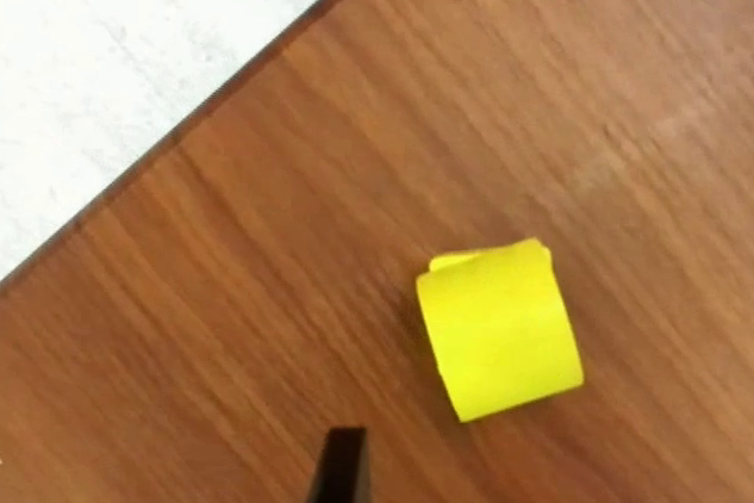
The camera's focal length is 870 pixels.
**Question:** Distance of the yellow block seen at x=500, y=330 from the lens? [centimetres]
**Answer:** approximately 18.6 centimetres

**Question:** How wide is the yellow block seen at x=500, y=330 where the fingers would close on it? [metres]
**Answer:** approximately 0.030 metres

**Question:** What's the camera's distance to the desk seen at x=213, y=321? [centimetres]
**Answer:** approximately 23.8 centimetres

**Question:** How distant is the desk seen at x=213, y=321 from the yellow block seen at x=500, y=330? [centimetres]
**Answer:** approximately 9.2 centimetres

